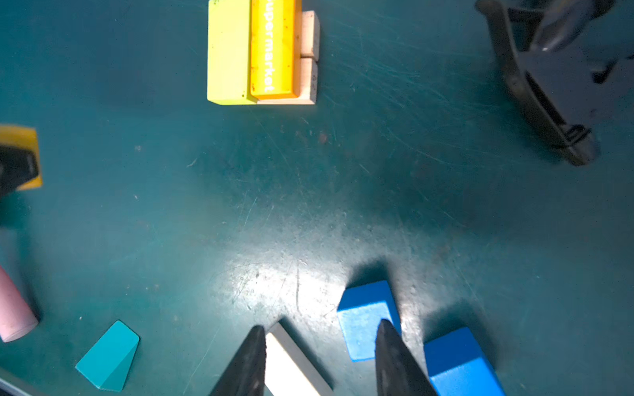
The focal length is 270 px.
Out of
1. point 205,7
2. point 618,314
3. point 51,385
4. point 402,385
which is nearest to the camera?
point 402,385

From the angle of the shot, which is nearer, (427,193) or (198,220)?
(427,193)

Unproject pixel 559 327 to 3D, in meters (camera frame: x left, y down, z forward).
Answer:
(-0.136, 0.068, 0.154)

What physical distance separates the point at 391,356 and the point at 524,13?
147 millimetres

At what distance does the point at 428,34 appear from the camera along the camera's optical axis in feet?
0.522

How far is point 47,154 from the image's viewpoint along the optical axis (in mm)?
259

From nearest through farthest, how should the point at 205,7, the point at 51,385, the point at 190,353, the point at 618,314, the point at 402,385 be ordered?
the point at 402,385 < the point at 618,314 < the point at 205,7 < the point at 190,353 < the point at 51,385

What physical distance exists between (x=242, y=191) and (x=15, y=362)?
33.9cm

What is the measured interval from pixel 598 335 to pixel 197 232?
10.33 inches

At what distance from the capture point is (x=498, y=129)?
0.154 m

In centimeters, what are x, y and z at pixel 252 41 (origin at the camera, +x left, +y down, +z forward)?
(4.0, -9.1, 16.1)

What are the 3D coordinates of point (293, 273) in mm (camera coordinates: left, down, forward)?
(17, 51, 196)

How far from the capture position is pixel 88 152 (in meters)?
0.244

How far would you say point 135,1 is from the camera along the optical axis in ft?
0.712

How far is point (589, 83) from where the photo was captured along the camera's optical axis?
123 mm

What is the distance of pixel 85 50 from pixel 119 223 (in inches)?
6.03

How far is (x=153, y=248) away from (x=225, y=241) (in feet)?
0.239

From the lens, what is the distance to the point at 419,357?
176 millimetres

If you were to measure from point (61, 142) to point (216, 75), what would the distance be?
204 millimetres

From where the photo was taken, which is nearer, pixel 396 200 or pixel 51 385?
pixel 396 200

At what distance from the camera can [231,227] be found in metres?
0.207

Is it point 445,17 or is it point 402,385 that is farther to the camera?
point 445,17

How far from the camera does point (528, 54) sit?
0.120 metres
